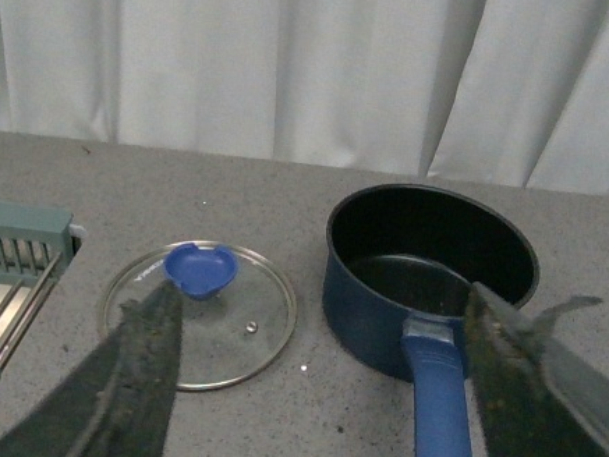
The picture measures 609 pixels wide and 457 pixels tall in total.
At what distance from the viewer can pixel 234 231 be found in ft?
1.943

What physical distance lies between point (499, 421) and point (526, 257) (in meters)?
0.411

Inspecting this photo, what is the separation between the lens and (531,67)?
638 mm

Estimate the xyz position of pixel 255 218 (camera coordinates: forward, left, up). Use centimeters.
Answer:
(61.7, 5.5, 1.2)

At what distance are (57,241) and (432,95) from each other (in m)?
0.453

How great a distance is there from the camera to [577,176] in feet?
2.352

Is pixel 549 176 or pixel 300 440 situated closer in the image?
pixel 300 440

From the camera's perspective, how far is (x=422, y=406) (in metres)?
0.334

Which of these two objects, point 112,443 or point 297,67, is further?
point 297,67

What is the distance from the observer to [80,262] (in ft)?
1.743

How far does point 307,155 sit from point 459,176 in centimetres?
19.6

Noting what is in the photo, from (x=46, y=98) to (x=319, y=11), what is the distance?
0.362m

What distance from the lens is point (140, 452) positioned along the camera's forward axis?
8.0 cm

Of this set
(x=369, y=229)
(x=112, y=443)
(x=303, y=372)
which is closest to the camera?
(x=112, y=443)

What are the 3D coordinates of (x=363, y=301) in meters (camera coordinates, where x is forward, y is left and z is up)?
(0.420, -0.043, -0.054)

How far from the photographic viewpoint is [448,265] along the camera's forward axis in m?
0.559

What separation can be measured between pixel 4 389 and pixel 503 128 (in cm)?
58.7

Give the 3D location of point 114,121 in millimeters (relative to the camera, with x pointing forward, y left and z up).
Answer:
(711, 250, 140)

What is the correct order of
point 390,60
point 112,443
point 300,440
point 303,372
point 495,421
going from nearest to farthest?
point 112,443
point 495,421
point 300,440
point 303,372
point 390,60

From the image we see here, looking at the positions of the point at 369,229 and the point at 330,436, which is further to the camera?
the point at 369,229

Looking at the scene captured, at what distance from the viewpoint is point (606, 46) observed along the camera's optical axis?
598 millimetres

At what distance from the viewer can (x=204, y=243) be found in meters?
0.557

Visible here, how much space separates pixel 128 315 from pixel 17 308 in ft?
1.805
